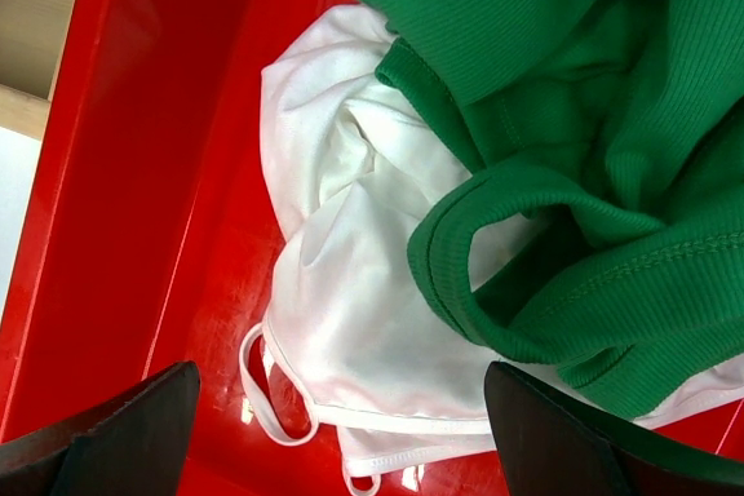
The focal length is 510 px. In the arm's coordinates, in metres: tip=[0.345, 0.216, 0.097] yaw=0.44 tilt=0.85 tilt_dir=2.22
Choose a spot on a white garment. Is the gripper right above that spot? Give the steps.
White garment: pixel (357, 168)
Spot straight below the gripper: (369, 354)
Offset right in the image ≈ -0.003 m
Offset up in the image ≈ 0.070 m
Image right, in the arm's axes = (cos(yaw), sin(yaw)) = (cos(0.44), sin(0.44)) = (0.905, 0.426)
Image up, in the arm's axes = (-sin(yaw), cos(yaw)) = (-0.426, 0.905)
Move = offset right * image right + offset up * image up = -0.003 * (0.905, 0.426) + 0.070 * (-0.426, 0.905) = (-0.033, 0.062) m
Goal = tip + move = (0.345, 0.216) + (-0.033, 0.062) = (0.312, 0.278) m
Distance to move = sqrt((-0.033)^2 + 0.062^2) = 0.070 m
Lined up (within 0.02 m)? 0.070 >= 0.02, so no
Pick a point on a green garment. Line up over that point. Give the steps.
Green garment: pixel (594, 113)
Spot straight below the gripper: (369, 354)
Offset right in the image ≈ 0.079 m
Offset up in the image ≈ 0.084 m
Image right, in the arm's axes = (cos(yaw), sin(yaw)) = (cos(0.44), sin(0.44)) = (0.905, 0.426)
Image up, in the arm's axes = (-sin(yaw), cos(yaw)) = (-0.426, 0.905)
Move = offset right * image right + offset up * image up = 0.079 * (0.905, 0.426) + 0.084 * (-0.426, 0.905) = (0.036, 0.110) m
Goal = tip + move = (0.345, 0.216) + (0.036, 0.110) = (0.381, 0.326) m
Distance to move = sqrt(0.036^2 + 0.110^2) = 0.116 m
Lined up before moving (within 0.02 m)? 0.116 >= 0.02, so no
